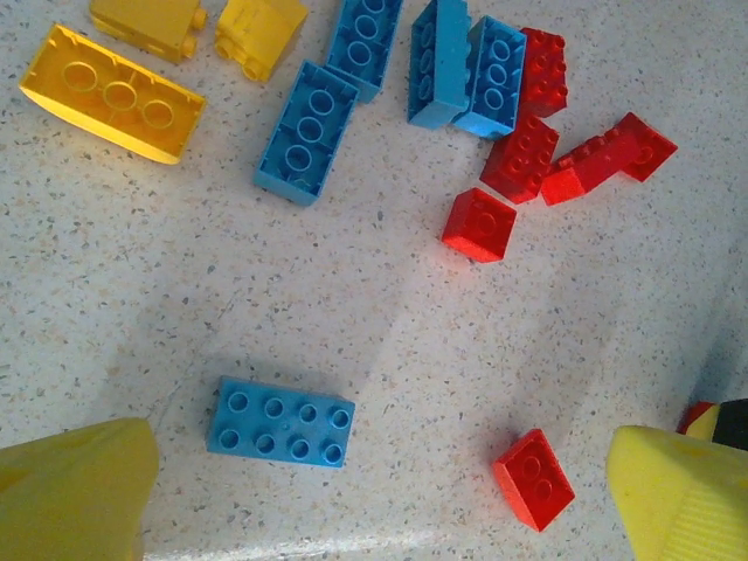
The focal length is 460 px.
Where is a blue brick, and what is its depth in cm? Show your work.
Location: (282, 422)
Opposite edges: (214, 414), (348, 437)
Apparent span = sqrt((348 - 214)^2 + (437 - 414)^2) = 136 px
Physical span: about 6.3 cm
Distance = focal length * physical span / apparent span = 460 * 6.3 / 136 = 21.3 cm
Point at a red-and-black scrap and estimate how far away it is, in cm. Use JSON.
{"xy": [713, 416], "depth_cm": 28.7}
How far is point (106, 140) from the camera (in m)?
0.208
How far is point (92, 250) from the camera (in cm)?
20.2
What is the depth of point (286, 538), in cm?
22.3
